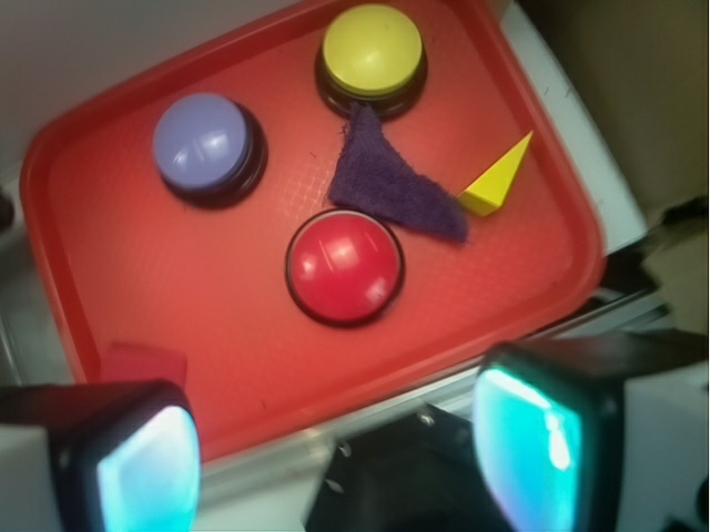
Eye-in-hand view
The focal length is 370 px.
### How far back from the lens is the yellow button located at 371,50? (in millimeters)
255

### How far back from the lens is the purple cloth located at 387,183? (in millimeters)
266

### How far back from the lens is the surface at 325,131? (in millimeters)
287

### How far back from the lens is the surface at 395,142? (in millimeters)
283

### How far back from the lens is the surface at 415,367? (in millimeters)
259

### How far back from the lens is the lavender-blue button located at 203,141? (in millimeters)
260

